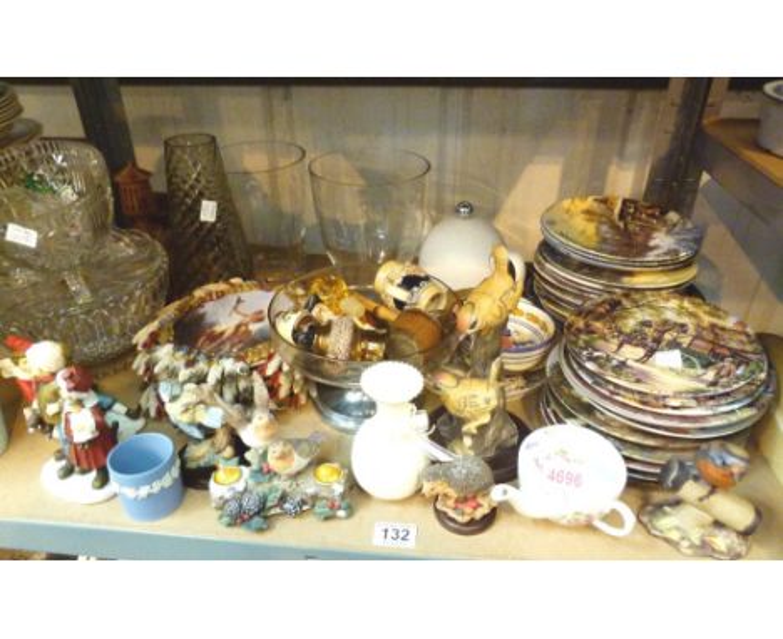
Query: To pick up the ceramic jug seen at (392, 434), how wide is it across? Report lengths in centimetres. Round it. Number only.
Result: 6
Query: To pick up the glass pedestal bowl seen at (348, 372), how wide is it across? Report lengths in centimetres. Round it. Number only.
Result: 19
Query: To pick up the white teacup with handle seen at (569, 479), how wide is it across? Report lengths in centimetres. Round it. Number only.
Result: 9
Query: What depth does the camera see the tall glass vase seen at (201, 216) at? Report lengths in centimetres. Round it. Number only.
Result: 121
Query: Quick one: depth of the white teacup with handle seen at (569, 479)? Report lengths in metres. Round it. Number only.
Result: 0.90
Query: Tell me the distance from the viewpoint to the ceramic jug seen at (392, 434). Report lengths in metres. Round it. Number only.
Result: 0.92
